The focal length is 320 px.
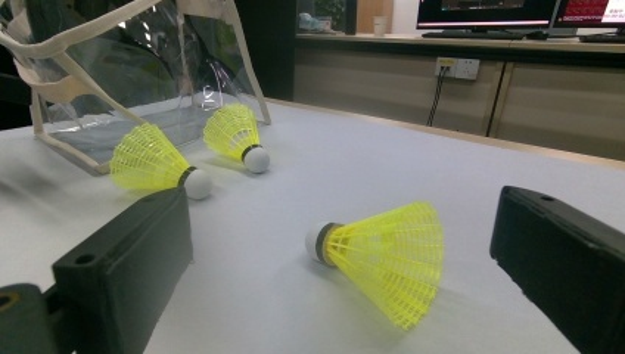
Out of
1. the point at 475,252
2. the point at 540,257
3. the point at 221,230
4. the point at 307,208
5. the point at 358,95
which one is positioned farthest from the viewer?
the point at 358,95

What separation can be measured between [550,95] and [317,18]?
1312mm

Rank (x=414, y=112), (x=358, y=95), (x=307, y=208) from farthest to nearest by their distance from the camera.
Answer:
(x=358, y=95) > (x=414, y=112) > (x=307, y=208)

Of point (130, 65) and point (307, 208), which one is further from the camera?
point (130, 65)

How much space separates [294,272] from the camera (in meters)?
0.203

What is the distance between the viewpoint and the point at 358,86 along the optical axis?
1.761 m

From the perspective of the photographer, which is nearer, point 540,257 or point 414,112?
point 540,257

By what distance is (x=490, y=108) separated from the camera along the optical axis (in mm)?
1414

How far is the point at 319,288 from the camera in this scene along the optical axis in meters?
0.191

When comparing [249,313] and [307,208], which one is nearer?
[249,313]

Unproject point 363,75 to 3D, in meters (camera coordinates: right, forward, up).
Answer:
(0.275, 1.727, 0.541)

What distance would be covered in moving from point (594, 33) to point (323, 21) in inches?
51.77

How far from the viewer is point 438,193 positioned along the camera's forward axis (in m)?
0.296

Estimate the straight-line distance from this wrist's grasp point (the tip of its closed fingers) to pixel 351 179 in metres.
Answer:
0.213

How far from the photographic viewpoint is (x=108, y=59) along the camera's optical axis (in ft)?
1.001

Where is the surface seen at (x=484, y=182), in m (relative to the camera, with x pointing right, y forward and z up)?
(0.170, 0.317, -0.006)

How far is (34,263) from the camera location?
21.2 cm

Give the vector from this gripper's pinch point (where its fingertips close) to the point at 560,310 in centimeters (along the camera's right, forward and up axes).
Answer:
(4.2, -4.7, -2.1)

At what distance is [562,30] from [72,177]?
1813 millimetres

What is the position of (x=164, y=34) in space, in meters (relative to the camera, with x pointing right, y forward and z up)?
(-0.163, 0.350, 0.155)

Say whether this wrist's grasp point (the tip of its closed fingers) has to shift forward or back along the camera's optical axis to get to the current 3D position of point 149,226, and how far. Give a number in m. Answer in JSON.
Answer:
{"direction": "back", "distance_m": 0.045}

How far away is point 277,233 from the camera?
0.788ft

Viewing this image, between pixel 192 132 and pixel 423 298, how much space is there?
34.2 centimetres

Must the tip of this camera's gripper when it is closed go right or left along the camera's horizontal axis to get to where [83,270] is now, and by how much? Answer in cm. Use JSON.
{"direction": "left", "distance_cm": 4.6}

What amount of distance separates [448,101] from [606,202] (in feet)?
4.396

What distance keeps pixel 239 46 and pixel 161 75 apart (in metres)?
0.125

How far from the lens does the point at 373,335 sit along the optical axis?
0.162m
